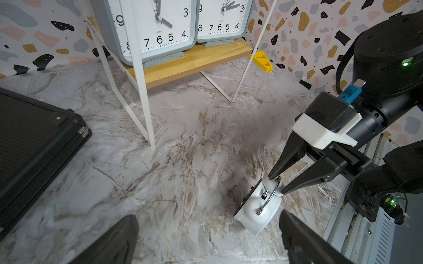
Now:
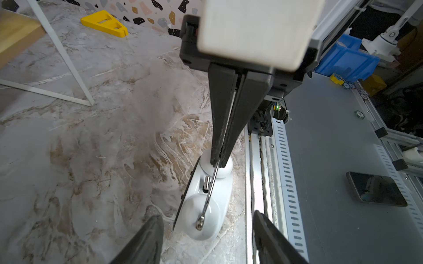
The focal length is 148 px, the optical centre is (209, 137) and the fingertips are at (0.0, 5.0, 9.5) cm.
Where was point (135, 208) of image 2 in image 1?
[227, 179]
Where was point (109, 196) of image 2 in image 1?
[216, 159]
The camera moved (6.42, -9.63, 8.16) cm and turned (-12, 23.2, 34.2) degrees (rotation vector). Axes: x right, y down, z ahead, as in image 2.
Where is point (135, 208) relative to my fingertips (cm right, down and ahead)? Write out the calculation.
In image 1: (227, 179)
Lens distortion: small
Corrected for the turn = (227, 179) rotated by (12, -23.2, -34.2) degrees = (181, 149)
Shift in y = 149 − 208 = -59 px
Pixels from centre = 149 − 137 = 12 px
Depth = (focal length × move down − pixels from centre × move ahead) / shift = (148 × (-9.63) − 12 × 8.16) / (-59) = (-1425.24 − 97.92) / (-59) = -1523.16 / (-59) = 25.8 cm
Right of the camera ≈ -12.8 cm
Down from the camera ≈ 11.7 cm
From the fingertips = (right, down, depth) − fingertips = (-12.8, 11.7, 25.8) − (0.0, 5.0, 9.5) = (-12.8, 6.7, 16.3) cm
Would closing now pinch that exact spot? no
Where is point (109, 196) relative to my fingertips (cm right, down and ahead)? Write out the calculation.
In image 1: (216, 159)
Lens distortion: small
Corrected for the turn = (216, 159) rotated by (12, -23.2, -34.2) degrees = (160, 140)
Shift in y = 140 − 196 = -56 px
Pixels from centre = 140 − 137 = 3 px
Depth = (focal length × move down − pixels from centre × move ahead) / shift = (148 × (-9.63) − 3 × 8.16) / (-56) = (-1425.24 − 24.48) / (-56) = -1449.72 / (-56) = 25.9 cm
Right of the camera ≈ -17.5 cm
Down from the camera ≈ 9.7 cm
From the fingertips = (right, down, depth) − fingertips = (-17.5, 9.7, 25.9) − (0.0, 5.0, 9.5) = (-17.5, 4.7, 16.4) cm
Would closing now pinch that exact spot? no
